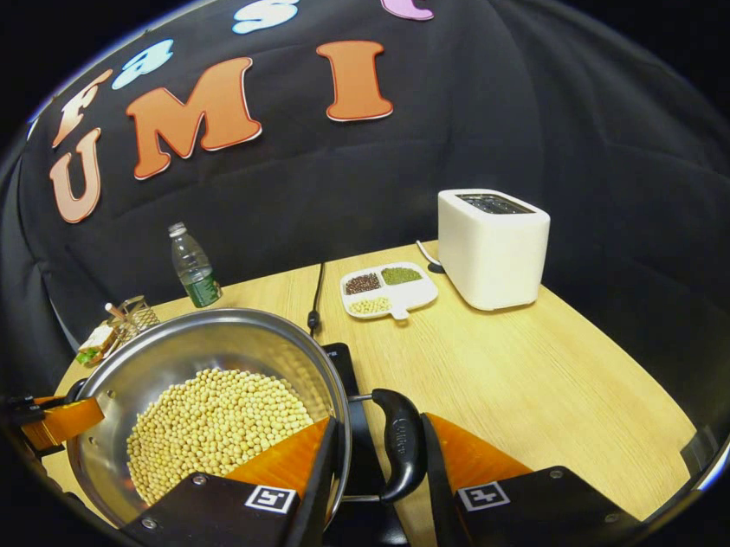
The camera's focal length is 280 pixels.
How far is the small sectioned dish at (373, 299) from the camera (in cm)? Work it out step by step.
Physical size ~ 16.4 cm
Edges: (342, 301), (435, 284)
Size in pixels = sqrt((435 - 342)**2 + (301 - 284)**2) = 95 px
Depth = focal length * physical size / size in pixels = 280 * 16.4 / 95 = 48.3 cm
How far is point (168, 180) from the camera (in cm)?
49.2
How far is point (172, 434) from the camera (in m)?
0.18
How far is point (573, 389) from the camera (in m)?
0.25
